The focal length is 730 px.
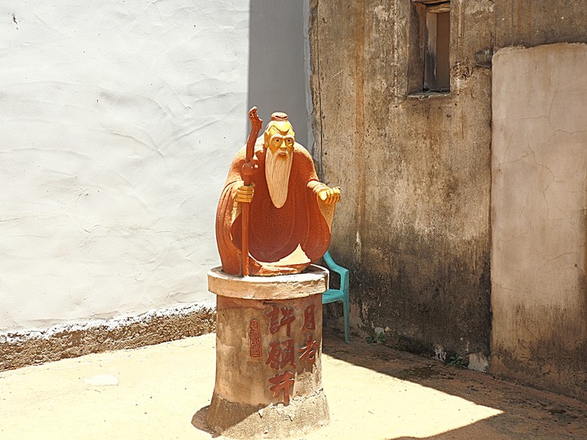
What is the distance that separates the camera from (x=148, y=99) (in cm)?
666

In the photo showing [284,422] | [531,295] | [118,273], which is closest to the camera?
[284,422]

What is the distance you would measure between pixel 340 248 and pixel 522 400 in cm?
245

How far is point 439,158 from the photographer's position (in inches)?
247

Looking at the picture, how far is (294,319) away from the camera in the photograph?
187 inches

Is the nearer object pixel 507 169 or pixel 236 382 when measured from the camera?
pixel 236 382

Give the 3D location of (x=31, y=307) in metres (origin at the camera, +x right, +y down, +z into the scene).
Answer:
(-2.20, 0.74, 6.17)

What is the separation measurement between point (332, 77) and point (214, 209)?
1739 millimetres

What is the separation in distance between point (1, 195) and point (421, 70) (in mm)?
3765

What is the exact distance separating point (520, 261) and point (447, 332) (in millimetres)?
1006

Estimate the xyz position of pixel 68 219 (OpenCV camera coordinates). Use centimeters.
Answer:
(-194, 0, 630)

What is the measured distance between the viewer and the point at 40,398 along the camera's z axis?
5539 millimetres

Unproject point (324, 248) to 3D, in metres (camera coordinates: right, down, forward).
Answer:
(0.21, 0.19, 5.05)

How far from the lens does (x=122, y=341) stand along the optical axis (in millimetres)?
6691

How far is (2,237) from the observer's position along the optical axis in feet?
19.6

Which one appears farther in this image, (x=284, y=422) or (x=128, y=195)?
(x=128, y=195)

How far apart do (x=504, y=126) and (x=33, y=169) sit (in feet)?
12.6

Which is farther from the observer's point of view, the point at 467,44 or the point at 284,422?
the point at 467,44

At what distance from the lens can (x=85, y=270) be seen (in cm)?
643

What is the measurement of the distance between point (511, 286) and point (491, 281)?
200mm

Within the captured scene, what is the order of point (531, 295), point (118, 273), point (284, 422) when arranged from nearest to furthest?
point (284, 422), point (531, 295), point (118, 273)

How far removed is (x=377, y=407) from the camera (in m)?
5.38

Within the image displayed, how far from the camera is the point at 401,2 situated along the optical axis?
648cm
